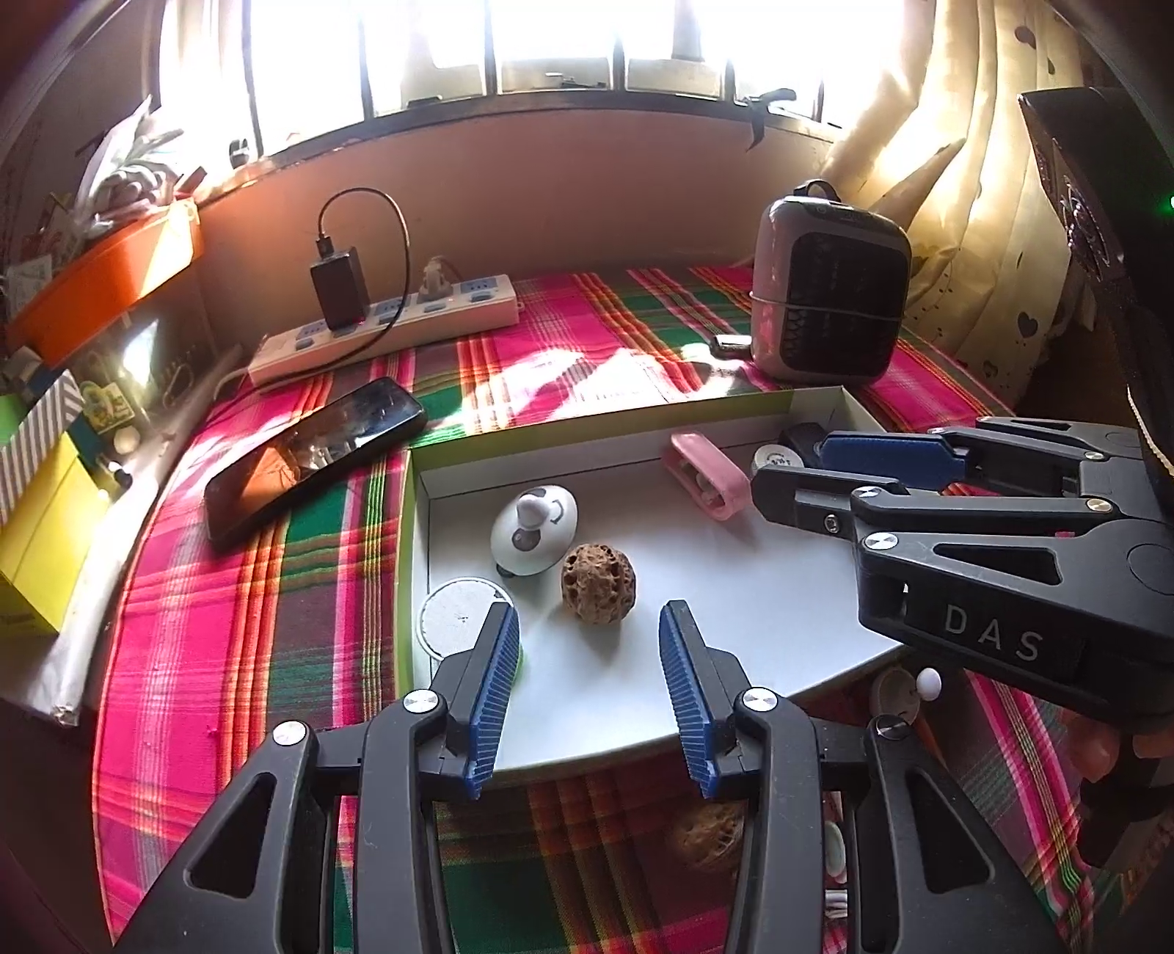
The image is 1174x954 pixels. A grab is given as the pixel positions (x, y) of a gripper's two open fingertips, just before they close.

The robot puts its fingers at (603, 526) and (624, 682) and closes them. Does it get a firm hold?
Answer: Yes

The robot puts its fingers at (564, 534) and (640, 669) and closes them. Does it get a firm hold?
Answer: No

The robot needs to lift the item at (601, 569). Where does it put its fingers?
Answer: [[544, 605], [654, 602]]

